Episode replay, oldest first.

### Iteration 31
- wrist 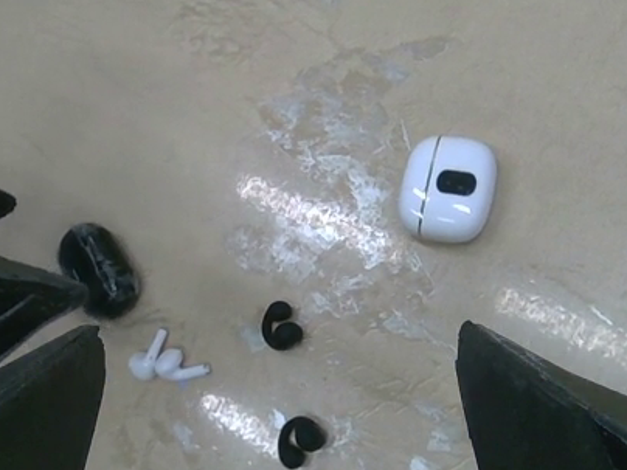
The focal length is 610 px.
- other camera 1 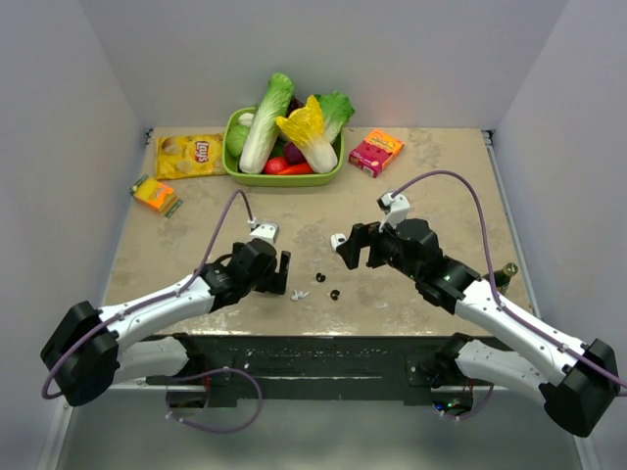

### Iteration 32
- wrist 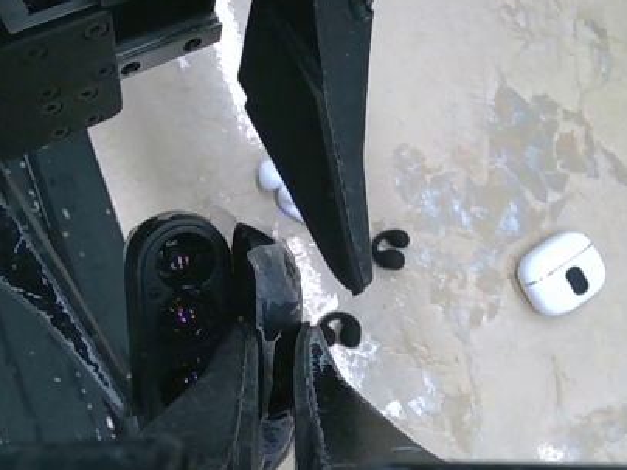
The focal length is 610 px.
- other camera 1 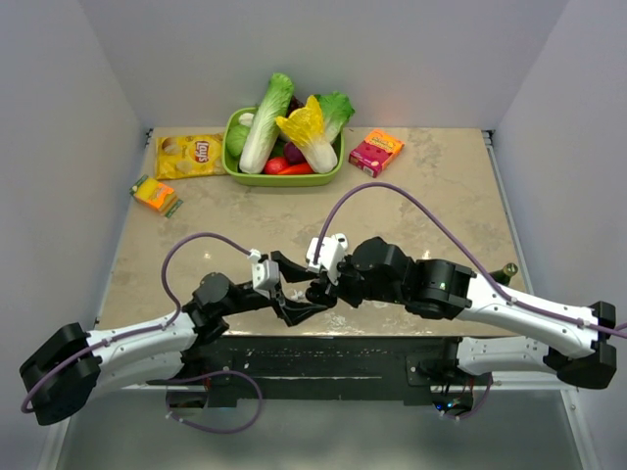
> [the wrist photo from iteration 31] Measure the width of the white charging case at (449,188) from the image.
4.4 cm wide.
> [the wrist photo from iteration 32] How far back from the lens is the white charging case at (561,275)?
I'd estimate 37.8 cm.
